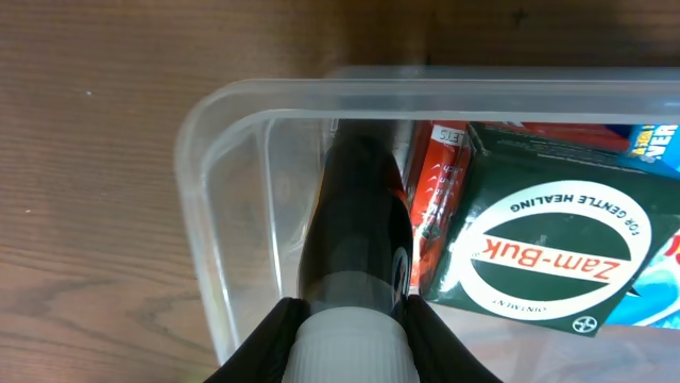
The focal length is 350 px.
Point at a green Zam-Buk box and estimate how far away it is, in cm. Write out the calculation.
Pixel: (565, 218)
Opposite edges: (457, 212), (649, 256)
Span in the image = √((649 − 457)² + (256 − 212)²) = 197 px
Physical span ≈ 5.9 cm
Depth = focal length × physical span / span in the image = 350 × 5.9 / 197 = 10.5 cm
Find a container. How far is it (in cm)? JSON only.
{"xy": [239, 201], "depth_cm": 19.1}
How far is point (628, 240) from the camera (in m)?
0.10
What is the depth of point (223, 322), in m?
0.24
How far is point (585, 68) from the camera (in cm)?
14.2
